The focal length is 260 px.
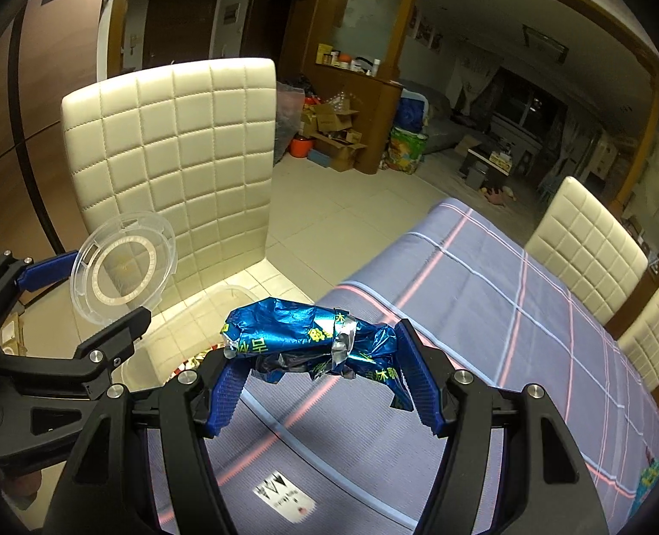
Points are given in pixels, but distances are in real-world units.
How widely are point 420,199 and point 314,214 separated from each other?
1.035 m

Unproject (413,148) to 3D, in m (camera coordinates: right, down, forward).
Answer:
(0.820, -1.159, 2.298)

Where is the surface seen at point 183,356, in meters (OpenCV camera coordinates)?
(-0.260, 0.160, 0.402)

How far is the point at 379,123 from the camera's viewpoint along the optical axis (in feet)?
6.350

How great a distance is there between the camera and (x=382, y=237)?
65.39 inches

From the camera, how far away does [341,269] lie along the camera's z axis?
1.397 meters

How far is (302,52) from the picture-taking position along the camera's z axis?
6.027ft

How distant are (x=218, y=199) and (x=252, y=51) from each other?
311.2 centimetres

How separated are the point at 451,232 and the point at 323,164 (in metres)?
1.971

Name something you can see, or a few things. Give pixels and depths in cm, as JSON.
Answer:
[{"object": "wrapper", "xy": [309, 338], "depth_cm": 8.9}]

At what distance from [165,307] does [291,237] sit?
3.336 feet

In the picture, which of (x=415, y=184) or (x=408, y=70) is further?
(x=408, y=70)

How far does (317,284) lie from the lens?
1.298 m

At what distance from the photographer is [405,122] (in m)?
2.250

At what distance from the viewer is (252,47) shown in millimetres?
2234

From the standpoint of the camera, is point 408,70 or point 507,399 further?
point 408,70

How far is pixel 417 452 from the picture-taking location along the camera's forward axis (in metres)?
0.177

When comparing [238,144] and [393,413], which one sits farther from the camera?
[238,144]
